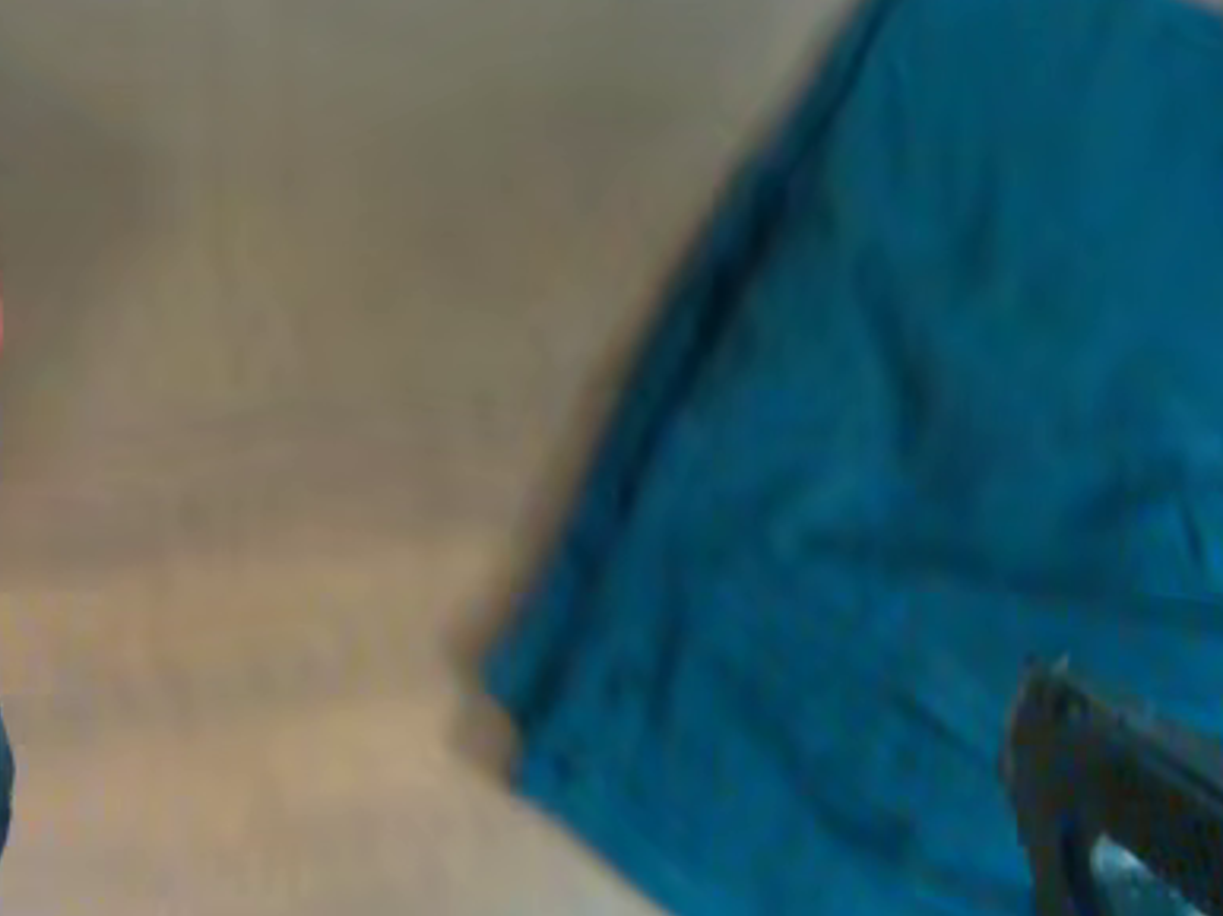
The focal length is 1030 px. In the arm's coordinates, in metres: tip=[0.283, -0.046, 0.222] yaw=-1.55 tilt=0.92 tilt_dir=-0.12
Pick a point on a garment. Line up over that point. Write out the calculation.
Garment: pixel (1056, 378)
Going straight down, the gripper lands at: (363, 807)
Offset right in the image ≈ 0.268 m
Offset up in the image ≈ 0.161 m
Image right, in the arm's axes = (cos(yaw), sin(yaw)) = (cos(-1.55), sin(-1.55)) = (0.021, -1.000)
Image up, in the arm's axes = (-sin(yaw), cos(yaw)) = (1.000, 0.021)
Move = offset right · image right + offset up · image up = 0.268 · (0.021, -1.000) + 0.161 · (1.000, 0.021) = (0.167, -0.265) m
New position = tip + move = (0.283, -0.046) + (0.167, -0.265) = (0.450, -0.311) m
Length of the move = √(0.167² + (-0.265)²) = 0.313 m
Lined up already (within 0.02 m)? 0.313 ≥ 0.02, so no
